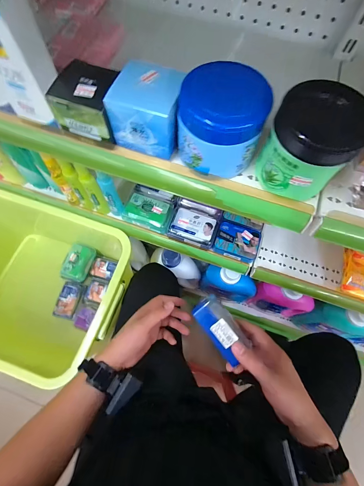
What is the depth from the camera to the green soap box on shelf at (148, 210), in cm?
57.9
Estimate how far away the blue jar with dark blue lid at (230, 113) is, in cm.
28.7
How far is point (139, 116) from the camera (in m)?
0.268
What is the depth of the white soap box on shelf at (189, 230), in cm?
57.1
